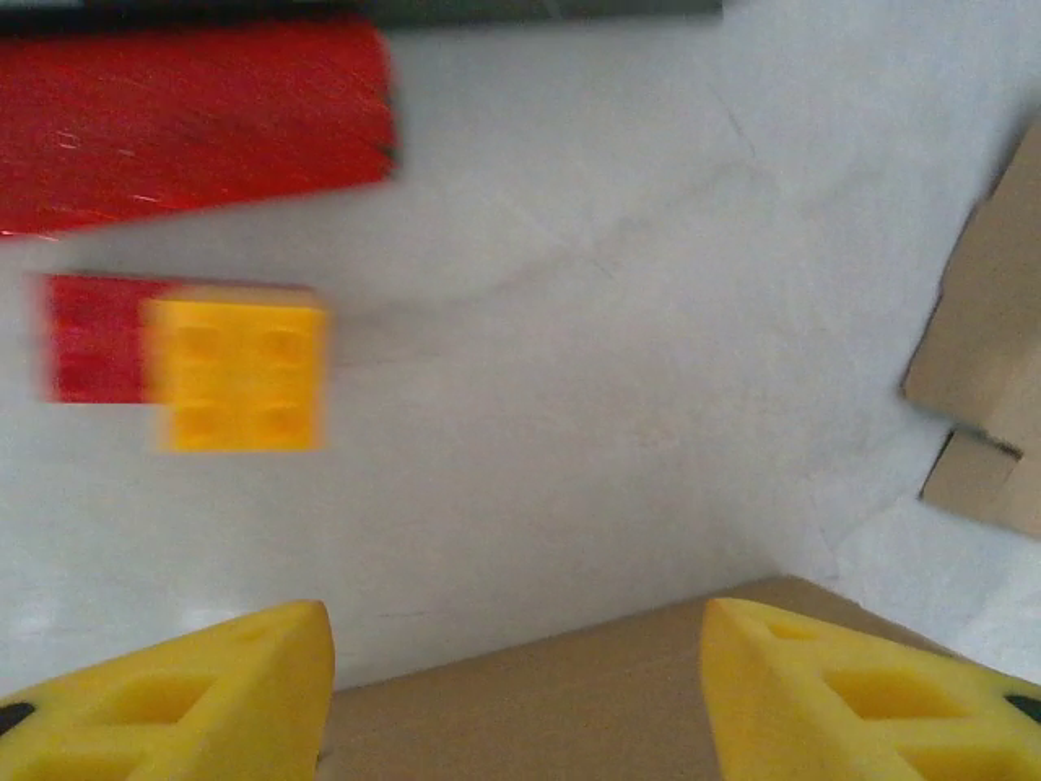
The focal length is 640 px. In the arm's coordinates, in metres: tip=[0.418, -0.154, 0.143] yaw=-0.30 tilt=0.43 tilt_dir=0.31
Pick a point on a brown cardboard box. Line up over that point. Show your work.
Brown cardboard box: pixel (597, 703)
Where the gripper would land: (380, 429)
Gap right in the image ≈ 0.055 m
Gap up in the image ≈ -0.082 m
Image right, in the arm's axes = (cos(yaw), sin(yaw)) = (cos(-0.30), sin(-0.30)) = (0.955, -0.296)
Image up, in the arm's axes = (-sin(yaw), cos(yaw)) = (0.296, 0.955)
Move = gap right · image right + gap up · image up = 0.055 · (0.955, -0.296) + (-0.082) · (0.296, 0.955) = (0.028, -0.095) m
New position = tip + move = (0.418, -0.154) + (0.028, -0.095) = (0.446, -0.249) m
Length of the move = √(0.028² + (-0.095)²) = 0.099 m
Already lined up (within 0.02 m)? 0.099 ≥ 0.02, so no
